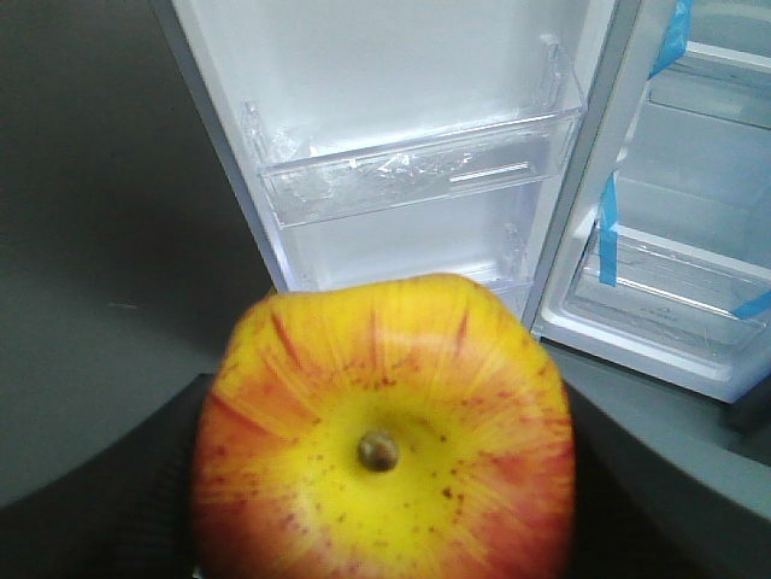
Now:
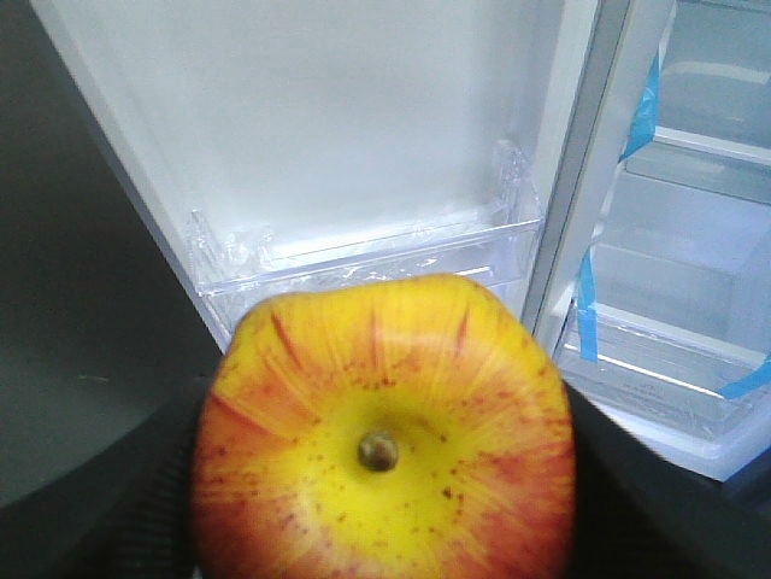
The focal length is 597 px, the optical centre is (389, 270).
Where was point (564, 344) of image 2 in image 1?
[584, 268]
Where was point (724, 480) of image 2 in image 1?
[733, 402]
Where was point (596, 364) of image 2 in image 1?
[614, 288]
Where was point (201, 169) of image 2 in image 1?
[257, 57]
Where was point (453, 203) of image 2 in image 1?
[492, 104]
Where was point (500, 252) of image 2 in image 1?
[539, 148]
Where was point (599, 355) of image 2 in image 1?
[618, 278]
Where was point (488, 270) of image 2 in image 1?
[526, 167]
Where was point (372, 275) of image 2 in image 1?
[413, 171]
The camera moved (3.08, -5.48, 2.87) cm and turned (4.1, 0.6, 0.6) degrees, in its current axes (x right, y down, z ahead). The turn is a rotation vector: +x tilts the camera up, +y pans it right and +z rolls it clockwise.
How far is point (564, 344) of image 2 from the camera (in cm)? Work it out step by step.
Match in image 1: (584, 268)
Lens distortion: small
Without the rotation = (584, 268) rotated by (-4.1, -0.6, -0.6) degrees = (578, 309)
Disparity in y = 309 - 344 = -35 px
Pixels from centre = 309 - 270 = 39 px
Depth = (focal length · move down - pixels from centre · move ahead) / disparity = (597 · (-5.48) - 39 · 2.87) / (-35) = (-3271.56 - 111.93) / (-35) = -3383.49 / (-35) = 96.7 cm
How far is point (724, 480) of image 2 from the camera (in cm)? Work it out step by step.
Match in image 1: (733, 402)
Lens distortion: small
Without the rotation = (733, 402) rotated by (-4.1, -0.6, -0.6) degrees = (733, 443)
Disparity in y = 443 - 480 = -37 px
Pixels from centre = 443 - 270 = 173 px
Depth = (focal length · move down - pixels from centre · move ahead) / disparity = (597 · (-5.48) - 173 · 2.87) / (-37) = (-3271.56 - 496.51) / (-37) = -3768.07 / (-37) = 101.8 cm
